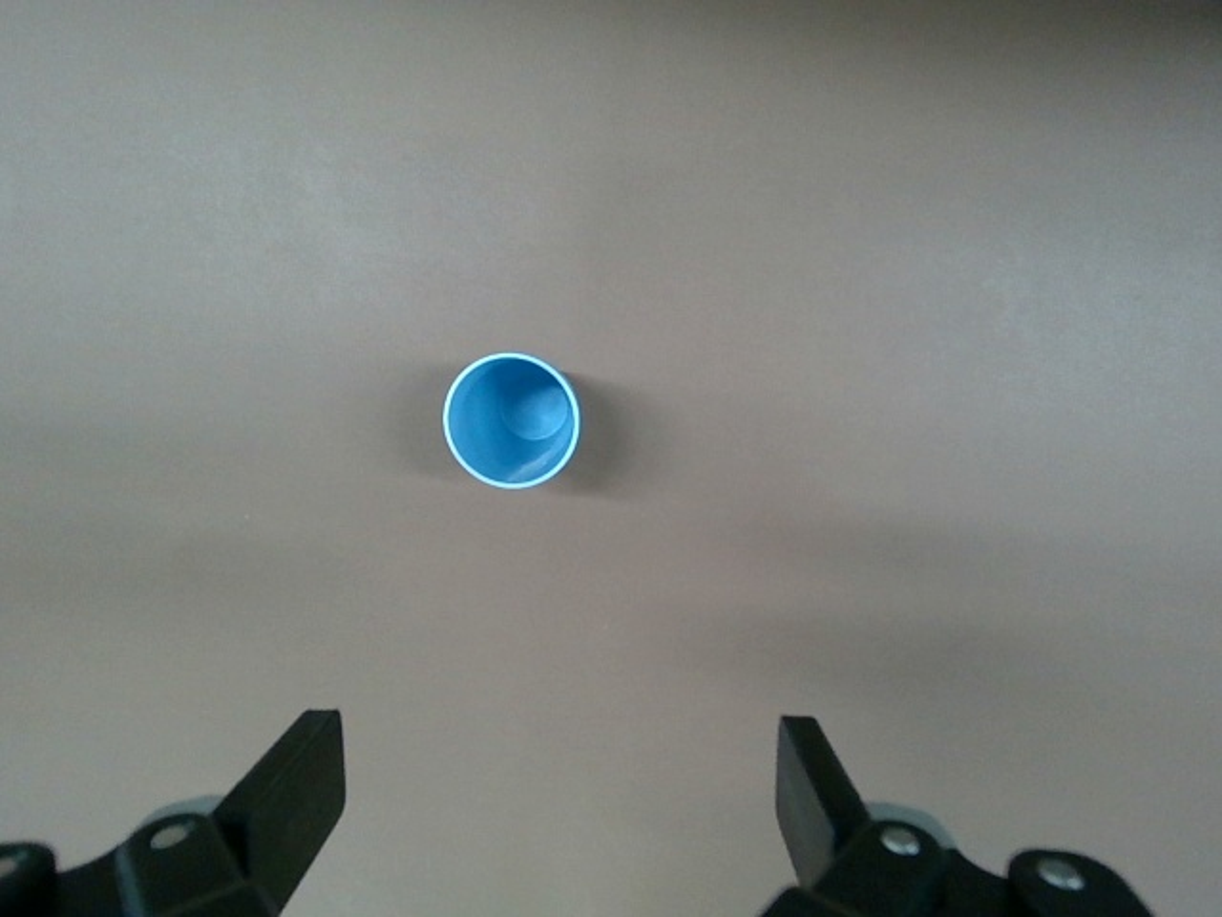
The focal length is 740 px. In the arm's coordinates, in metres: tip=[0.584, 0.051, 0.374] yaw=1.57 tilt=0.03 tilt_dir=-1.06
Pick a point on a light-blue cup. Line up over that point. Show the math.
Light-blue cup: pixel (510, 419)
Going straight down, the gripper lands at: (609, 477)
Error right in the image ~ -0.069 m
Error up in the image ~ 0.043 m
Image right, in the arm's axes = (cos(yaw), sin(yaw)) = (cos(1.57), sin(1.57)) = (0.001, 1.000)
Image up, in the arm's axes = (-sin(yaw), cos(yaw)) = (-1.000, 0.001)
Move = error right * image right + error up * image up = -0.069 * (0.001, 1.000) + 0.043 * (-1.000, 0.001) = (-0.043, -0.069) m
Goal = tip + move = (0.584, 0.051) + (-0.043, -0.069) = (0.541, -0.018) m
Distance to move = sqrt((-0.043)**2 + (-0.069)**2) = 0.081 m
Lined up to begin with (within 0.02 m)? 0.081 >= 0.02, so no
